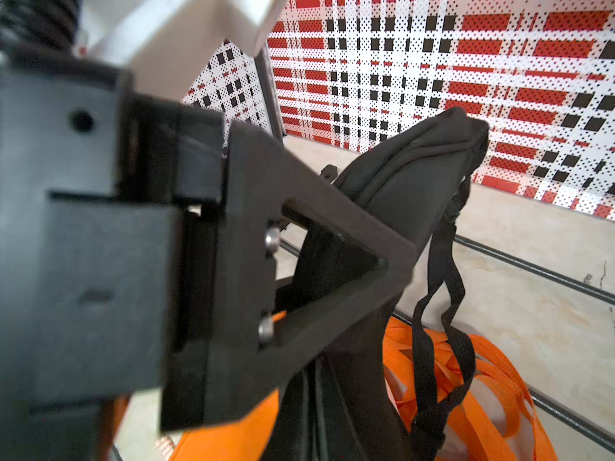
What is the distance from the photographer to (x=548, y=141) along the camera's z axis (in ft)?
1.597

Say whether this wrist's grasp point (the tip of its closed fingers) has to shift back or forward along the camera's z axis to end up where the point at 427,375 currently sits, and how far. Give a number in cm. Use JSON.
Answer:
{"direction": "forward", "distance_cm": 20.5}

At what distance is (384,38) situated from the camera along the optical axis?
534 mm

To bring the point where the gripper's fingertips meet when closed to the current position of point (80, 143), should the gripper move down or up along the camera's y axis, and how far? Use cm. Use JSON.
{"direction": "up", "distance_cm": 6.2}

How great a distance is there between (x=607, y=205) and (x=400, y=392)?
523 mm

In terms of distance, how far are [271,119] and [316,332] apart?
0.847m

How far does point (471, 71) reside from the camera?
0.487 metres

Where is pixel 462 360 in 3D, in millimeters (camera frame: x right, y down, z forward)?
(183, 143, 311)

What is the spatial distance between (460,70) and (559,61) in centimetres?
14.1

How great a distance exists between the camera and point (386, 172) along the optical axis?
0.384 ft

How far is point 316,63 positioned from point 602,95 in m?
0.540

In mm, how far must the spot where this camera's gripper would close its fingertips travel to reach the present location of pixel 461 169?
114

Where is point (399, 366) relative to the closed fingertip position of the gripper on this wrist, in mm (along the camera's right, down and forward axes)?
(117, 110, 235)

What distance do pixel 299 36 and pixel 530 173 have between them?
1.944ft

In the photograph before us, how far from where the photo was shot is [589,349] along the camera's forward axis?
0.342 metres

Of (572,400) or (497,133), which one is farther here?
(497,133)

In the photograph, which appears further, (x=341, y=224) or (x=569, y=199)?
(x=569, y=199)

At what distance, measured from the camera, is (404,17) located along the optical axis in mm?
492

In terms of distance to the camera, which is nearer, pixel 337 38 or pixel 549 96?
pixel 549 96

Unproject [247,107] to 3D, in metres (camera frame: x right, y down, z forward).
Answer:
(-0.179, -0.344, 0.764)

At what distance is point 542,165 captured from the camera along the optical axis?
1.690 feet

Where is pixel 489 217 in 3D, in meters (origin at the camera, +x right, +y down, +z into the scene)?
(0.353, -0.024, 0.507)

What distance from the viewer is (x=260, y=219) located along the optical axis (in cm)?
6.2

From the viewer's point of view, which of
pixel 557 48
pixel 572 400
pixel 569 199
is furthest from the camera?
pixel 569 199

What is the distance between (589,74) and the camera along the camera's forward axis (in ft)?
1.321

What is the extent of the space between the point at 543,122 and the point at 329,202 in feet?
1.978

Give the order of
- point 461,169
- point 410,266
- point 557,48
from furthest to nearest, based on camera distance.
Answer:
point 557,48 > point 461,169 > point 410,266
